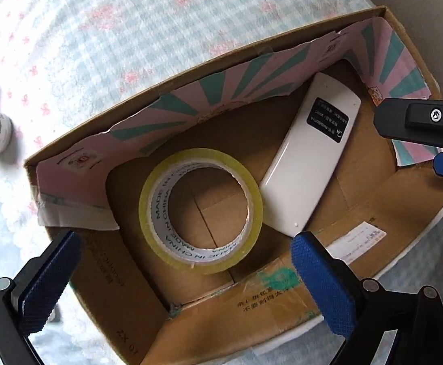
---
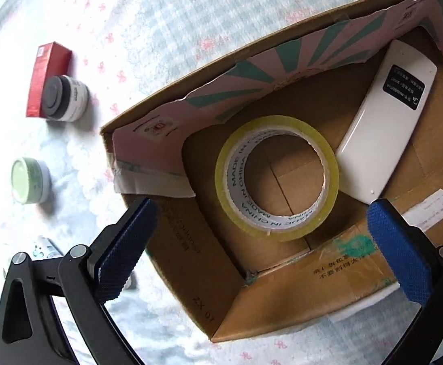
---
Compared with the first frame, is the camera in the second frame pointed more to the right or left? left
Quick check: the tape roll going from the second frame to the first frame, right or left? left
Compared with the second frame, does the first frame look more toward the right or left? right
